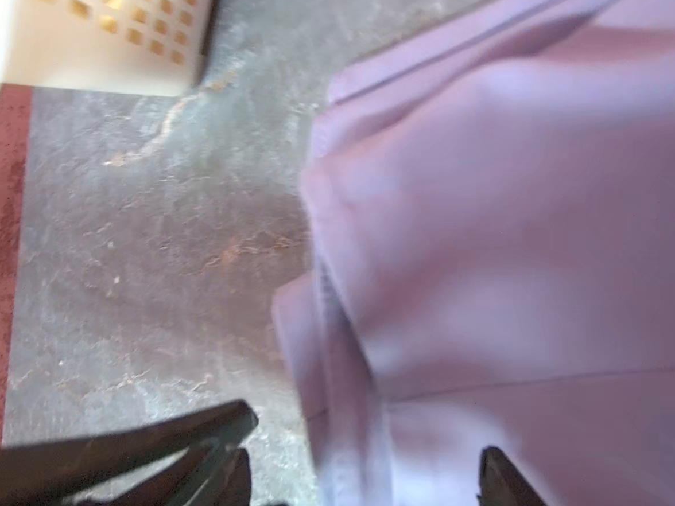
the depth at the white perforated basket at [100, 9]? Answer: Approximately 19.0 centimetres.
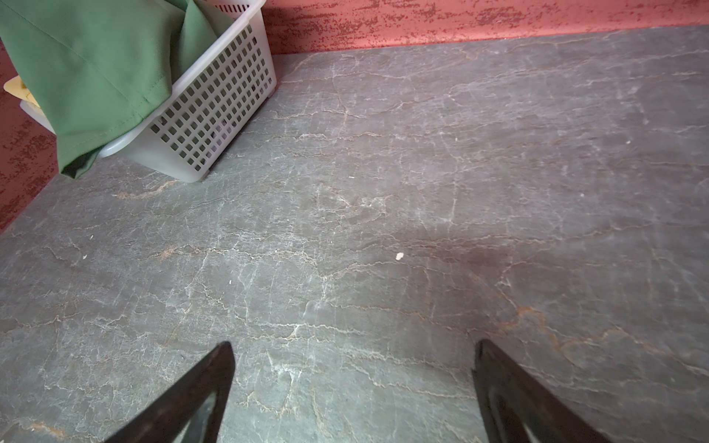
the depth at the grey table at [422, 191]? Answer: Approximately 23.9 centimetres.
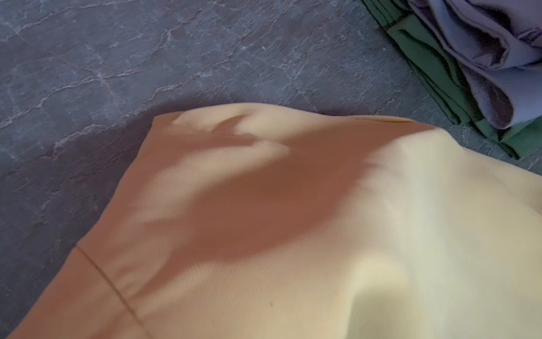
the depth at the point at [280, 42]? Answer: Approximately 28.8 centimetres.
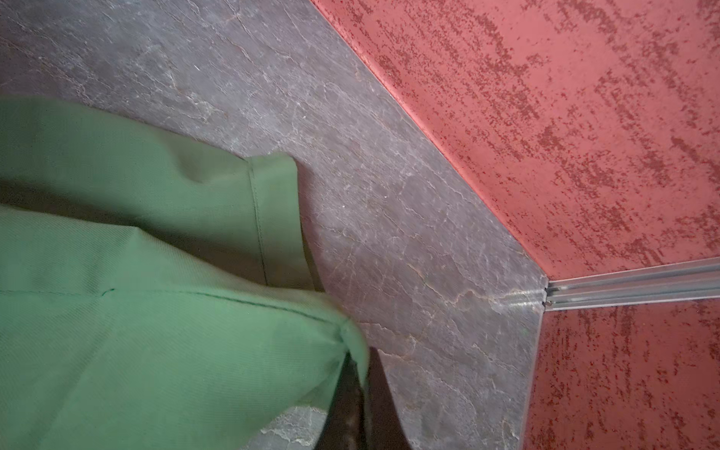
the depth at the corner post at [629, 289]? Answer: Approximately 38.5 centimetres.
